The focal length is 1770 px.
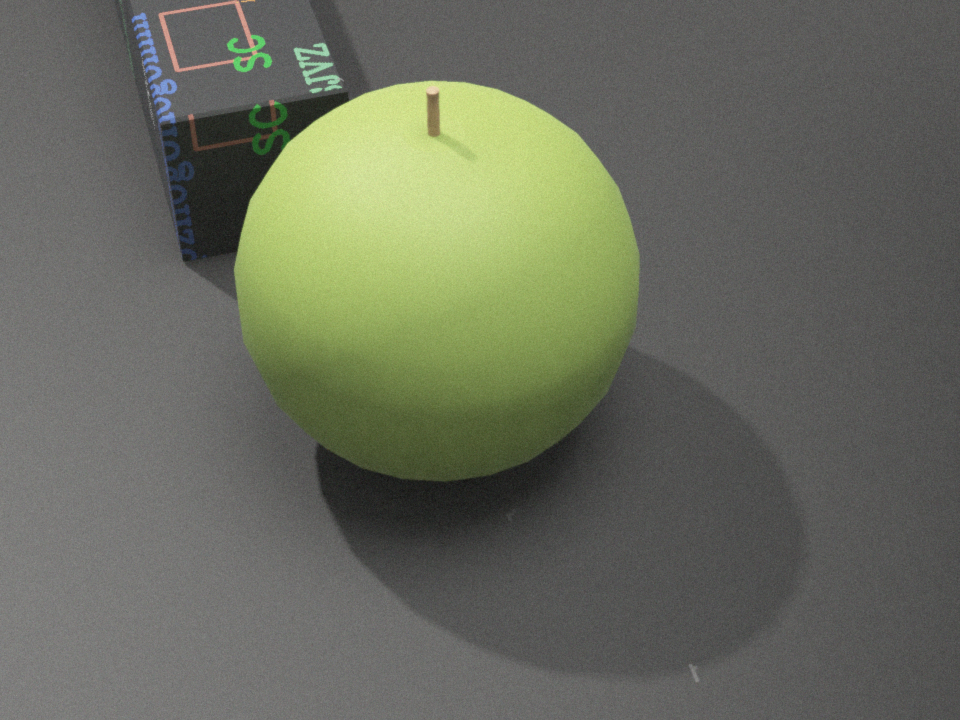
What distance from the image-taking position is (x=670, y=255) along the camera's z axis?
1.419 ft

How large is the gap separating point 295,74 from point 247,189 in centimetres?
3.0

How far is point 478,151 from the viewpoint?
0.339 meters

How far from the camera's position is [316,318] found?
0.335m

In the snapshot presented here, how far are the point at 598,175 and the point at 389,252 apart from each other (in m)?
0.050

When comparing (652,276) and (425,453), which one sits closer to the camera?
(425,453)

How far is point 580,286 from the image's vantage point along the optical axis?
33.8 cm

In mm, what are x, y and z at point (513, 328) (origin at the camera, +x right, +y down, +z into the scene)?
(6, -6, 332)

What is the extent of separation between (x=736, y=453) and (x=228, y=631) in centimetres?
11.6

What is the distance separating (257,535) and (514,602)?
0.056 m

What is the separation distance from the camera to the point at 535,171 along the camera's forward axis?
1.115 ft

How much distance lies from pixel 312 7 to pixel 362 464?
5.15 inches

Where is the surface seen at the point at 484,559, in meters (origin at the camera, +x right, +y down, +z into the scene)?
(0.001, 0.041, 0.366)

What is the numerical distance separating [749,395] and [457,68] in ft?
0.465

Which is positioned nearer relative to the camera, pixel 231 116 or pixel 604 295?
pixel 604 295

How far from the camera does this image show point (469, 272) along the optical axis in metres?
0.329

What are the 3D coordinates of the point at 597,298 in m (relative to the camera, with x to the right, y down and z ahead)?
(0.023, -0.012, 0.342)

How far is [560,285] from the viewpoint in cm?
33.5

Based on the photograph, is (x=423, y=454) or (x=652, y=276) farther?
(x=652, y=276)

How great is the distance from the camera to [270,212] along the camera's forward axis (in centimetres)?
34.6

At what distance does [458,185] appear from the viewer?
1.094 feet
